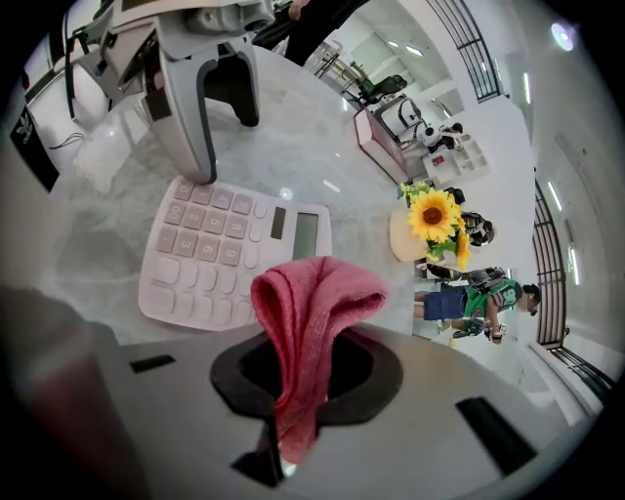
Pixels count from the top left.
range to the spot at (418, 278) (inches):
98.3
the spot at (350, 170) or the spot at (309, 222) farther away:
spot at (350, 170)
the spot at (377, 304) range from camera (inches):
3.3
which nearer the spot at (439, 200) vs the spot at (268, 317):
spot at (268, 317)
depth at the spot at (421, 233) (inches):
8.9
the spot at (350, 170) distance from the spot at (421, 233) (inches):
7.0
